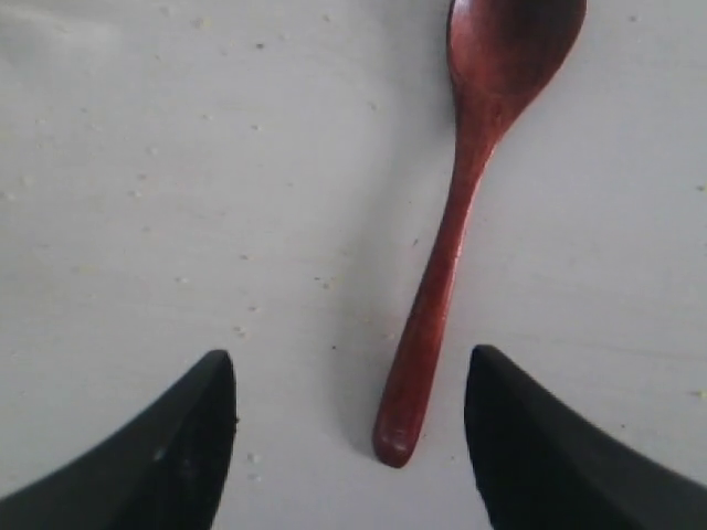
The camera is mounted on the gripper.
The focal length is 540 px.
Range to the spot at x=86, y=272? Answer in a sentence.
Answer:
The spot at x=86, y=272 lies at roughly 8.2 inches from the camera.
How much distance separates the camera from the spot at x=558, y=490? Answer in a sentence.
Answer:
The distance between the lens and the spot at x=558, y=490 is 2.9 inches.
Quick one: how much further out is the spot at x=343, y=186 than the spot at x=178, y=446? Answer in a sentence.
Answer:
The difference in camera distance, the spot at x=343, y=186 minus the spot at x=178, y=446, is 4.4 inches.
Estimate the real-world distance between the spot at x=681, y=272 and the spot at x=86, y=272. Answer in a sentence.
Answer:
The spot at x=681, y=272 and the spot at x=86, y=272 are 8.2 inches apart.
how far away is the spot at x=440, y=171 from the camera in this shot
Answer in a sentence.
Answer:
From the viewpoint of this photo, the spot at x=440, y=171 is 7.4 inches away.
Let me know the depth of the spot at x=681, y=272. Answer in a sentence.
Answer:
Relative to the camera, the spot at x=681, y=272 sits at a depth of 7.0 inches.
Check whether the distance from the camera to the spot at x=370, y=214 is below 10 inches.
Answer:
Yes
